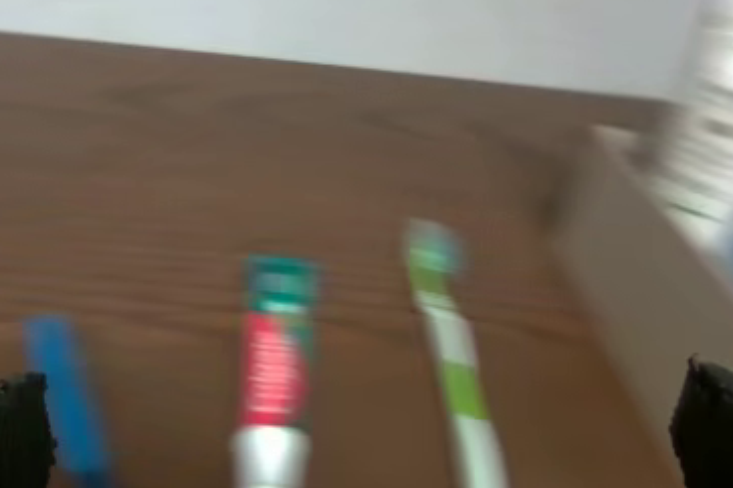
### With depth held fixed, what translation aligns the gripper with the blurred razor at column 67, row 412?
Left by 113 mm, then down by 130 mm.

### Quick check: fingertips to the blurred razor at column 67, row 412, along the approach axis, how far?
122 mm.

